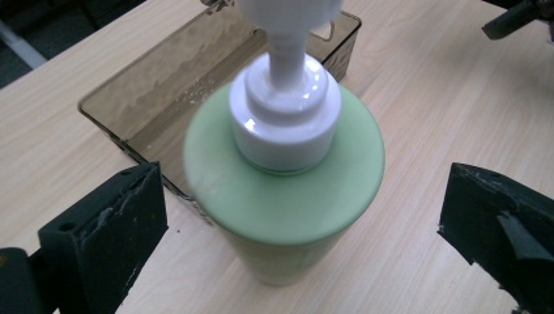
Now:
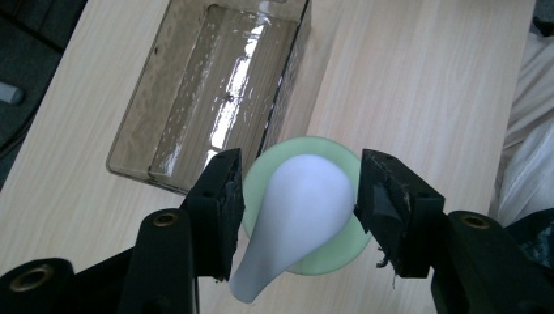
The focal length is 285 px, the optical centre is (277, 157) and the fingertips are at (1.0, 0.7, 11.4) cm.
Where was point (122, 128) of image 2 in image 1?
[119, 77]
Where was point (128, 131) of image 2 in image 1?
[124, 85]
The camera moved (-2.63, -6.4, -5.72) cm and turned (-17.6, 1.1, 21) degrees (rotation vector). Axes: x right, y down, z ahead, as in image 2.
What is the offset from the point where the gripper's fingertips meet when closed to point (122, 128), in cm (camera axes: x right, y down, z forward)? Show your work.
Same point in image 1: (119, 77)
Lens distortion: small
With the camera's turn undone = (119, 77) rotated by (17.6, -1.1, -21) degrees = (56, 47)
Parallax in y = 47 − 128 = -81 px
Pixels from centre = 47 − 157 = -110 px
Depth = (focal length × move down − pixels from centre × move ahead) ÷ parallax = (285 × (-6.4) − (-110) × (-5.72)) ÷ (-81) = (-1824 − 629.2) ÷ (-81) = -2453.2 ÷ (-81) = 30.3 cm
Right of the camera ≈ -16.7 cm
Down from the camera ≈ -3.0 cm
From the fingertips = (right, down, depth) − fingertips = (-16.7, -3.0, 30.3) − (1.0, 0.7, 11.4) = (-17.7, -3.7, 18.9) cm
Between the fingers? no
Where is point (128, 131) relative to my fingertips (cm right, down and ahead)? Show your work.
Same point in image 1: (124, 85)
Lens distortion: small
With the camera's turn undone = (124, 85) rotated by (17.6, -1.1, -21) degrees = (66, 54)
Parallax in y = 54 − 131 = -77 px
Pixels from centre = 54 − 157 = -103 px
Depth = (focal length × move down − pixels from centre × move ahead) ÷ parallax = (285 × (-6.4) − (-103) × (-5.72)) ÷ (-77) = (-1824 − 589.16) ÷ (-77) = -2413.16 ÷ (-77) = 31.3 cm
Right of the camera = (x − centre x) × depth ÷ focal length = (128 − 277) × 31.3 ÷ 285 = -16.4 cm
Down from the camera = (y − centre y) × depth ÷ focal length = (131 − 157) × 31.3 ÷ 285 = -2.9 cm
From the fingertips = (right, down, depth) − fingertips = (-16.4, -2.9, 31.3) − (1.0, 0.7, 11.4) = (-17.4, -3.6, 19.9) cm
Between the fingers? no
